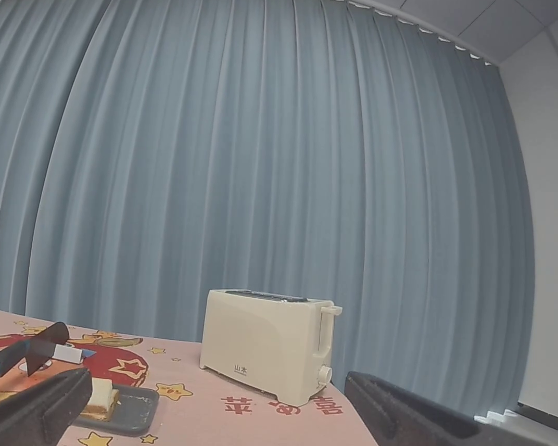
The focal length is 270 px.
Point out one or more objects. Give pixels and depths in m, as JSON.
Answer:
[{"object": "toaster", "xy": [268, 353], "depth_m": 0.395}, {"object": "bread", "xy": [102, 396], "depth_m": 0.240}]

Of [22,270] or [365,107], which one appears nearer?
[22,270]

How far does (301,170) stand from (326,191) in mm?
157

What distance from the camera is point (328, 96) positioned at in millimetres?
1425

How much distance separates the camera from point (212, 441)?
24.4 centimetres

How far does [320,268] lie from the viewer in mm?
1255

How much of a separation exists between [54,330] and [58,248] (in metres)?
0.895

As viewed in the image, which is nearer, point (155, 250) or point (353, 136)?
point (155, 250)

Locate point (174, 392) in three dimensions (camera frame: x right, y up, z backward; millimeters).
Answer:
(-150, -260, -345)

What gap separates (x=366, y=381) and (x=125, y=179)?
1264 millimetres

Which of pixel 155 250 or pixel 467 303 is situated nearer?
pixel 155 250

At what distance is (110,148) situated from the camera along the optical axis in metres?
1.118

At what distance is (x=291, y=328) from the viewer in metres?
0.393

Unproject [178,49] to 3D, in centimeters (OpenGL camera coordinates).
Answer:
(-51.4, 98.2, -129.5)

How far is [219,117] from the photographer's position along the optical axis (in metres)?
1.246

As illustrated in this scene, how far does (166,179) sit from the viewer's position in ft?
3.748

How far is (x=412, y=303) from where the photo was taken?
1.355m

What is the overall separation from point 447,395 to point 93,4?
128.60 inches
